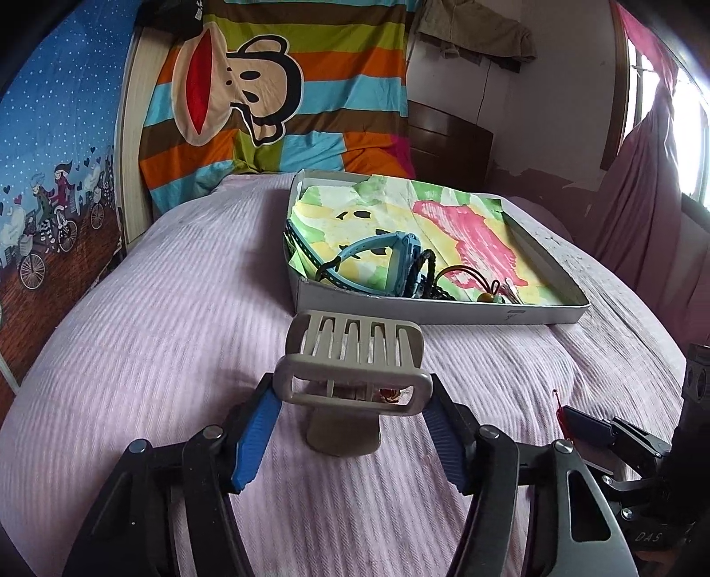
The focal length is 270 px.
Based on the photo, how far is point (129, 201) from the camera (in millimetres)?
822

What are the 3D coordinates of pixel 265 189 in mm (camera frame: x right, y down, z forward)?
(-117, -164, 335)

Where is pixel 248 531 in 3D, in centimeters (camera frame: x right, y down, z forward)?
(-3.7, 7.9, 6.8)

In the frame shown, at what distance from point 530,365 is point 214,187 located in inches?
45.93

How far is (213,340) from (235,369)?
0.02 m

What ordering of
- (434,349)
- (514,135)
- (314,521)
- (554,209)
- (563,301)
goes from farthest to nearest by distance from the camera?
(514,135) > (554,209) > (563,301) > (434,349) > (314,521)

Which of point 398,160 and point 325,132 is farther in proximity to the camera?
point 398,160

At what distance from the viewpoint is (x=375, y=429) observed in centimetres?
11.4

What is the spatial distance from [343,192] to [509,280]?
0.24 m

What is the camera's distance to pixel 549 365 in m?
0.18

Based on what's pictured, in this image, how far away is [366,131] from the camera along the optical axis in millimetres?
1128

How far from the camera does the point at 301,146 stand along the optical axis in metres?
1.02

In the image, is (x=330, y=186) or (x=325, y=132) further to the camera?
(x=325, y=132)

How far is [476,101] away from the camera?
122.2 centimetres

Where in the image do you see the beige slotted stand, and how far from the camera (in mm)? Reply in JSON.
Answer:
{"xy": [353, 373], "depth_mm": 89}

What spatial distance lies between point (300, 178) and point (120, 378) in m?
0.31

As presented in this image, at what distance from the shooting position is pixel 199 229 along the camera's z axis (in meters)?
0.21

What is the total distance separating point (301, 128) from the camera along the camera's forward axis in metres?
1.05
